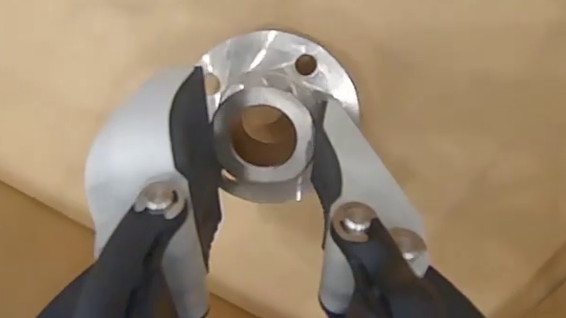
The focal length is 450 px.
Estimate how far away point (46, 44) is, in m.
0.168
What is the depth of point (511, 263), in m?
0.165
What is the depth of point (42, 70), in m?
0.173
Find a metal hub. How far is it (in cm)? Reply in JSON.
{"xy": [266, 79], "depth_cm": 13.9}
